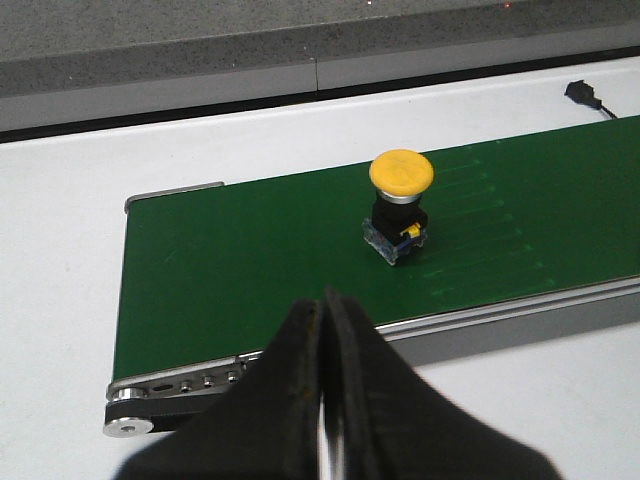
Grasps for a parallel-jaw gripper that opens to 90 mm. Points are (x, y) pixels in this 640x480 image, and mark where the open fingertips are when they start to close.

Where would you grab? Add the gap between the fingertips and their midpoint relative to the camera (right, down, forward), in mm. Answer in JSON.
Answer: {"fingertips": [[366, 179], [432, 225]], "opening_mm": 53, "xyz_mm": [47, -10, 299]}

